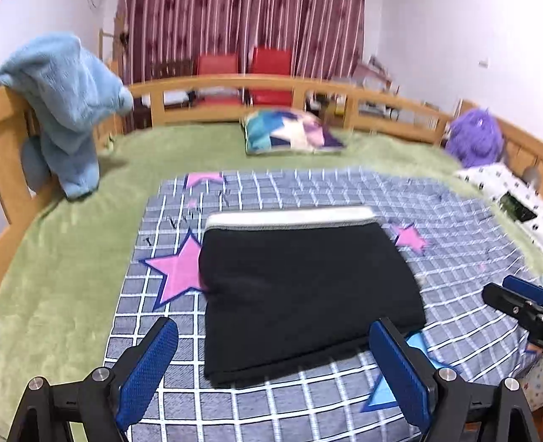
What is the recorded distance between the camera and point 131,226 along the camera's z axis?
0.502 meters

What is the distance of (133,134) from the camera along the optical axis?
1.015 metres

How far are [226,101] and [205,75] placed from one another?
1.601 feet

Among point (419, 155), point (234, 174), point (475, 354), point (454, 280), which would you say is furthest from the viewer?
point (419, 155)

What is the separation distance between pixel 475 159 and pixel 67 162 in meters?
1.793

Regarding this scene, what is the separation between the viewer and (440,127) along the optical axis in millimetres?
1289

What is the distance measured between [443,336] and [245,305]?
314mm

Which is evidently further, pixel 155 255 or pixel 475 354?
pixel 155 255

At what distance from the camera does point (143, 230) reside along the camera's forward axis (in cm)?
47.3

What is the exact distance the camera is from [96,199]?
1.921ft

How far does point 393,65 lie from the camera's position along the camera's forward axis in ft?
6.451

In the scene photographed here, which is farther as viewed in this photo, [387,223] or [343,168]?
[343,168]

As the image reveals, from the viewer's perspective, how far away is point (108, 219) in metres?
0.518

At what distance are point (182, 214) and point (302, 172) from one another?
0.383 m

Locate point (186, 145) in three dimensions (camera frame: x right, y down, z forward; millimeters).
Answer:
(-320, -288, 916)

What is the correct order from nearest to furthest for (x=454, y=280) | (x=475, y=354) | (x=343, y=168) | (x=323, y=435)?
(x=323, y=435) < (x=475, y=354) < (x=454, y=280) < (x=343, y=168)

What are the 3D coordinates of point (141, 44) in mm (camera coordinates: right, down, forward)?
(-1183, -1665, 1760)

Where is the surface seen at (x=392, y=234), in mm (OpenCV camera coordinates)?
(272, 25, 539)

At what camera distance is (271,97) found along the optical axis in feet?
6.178

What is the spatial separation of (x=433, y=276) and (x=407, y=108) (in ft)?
3.753

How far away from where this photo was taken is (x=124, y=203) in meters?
0.574

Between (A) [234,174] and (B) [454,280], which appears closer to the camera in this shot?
(B) [454,280]

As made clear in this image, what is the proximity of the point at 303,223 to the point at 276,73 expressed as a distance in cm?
205.7
